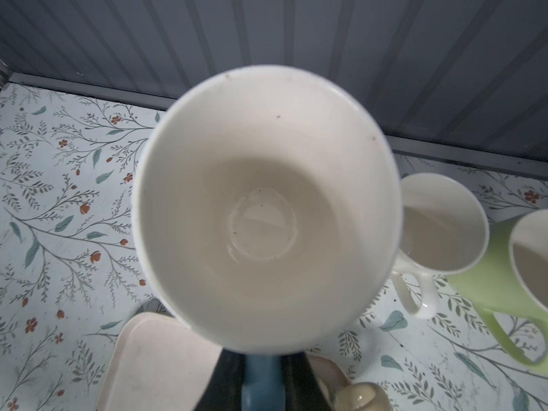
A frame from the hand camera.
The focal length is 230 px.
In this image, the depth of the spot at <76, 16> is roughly 28.8cm.
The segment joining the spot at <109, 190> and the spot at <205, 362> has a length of 26.3cm.
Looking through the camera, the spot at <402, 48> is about 22.7cm away.
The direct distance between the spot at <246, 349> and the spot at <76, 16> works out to 43.0cm.
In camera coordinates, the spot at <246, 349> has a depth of 6.3cm.
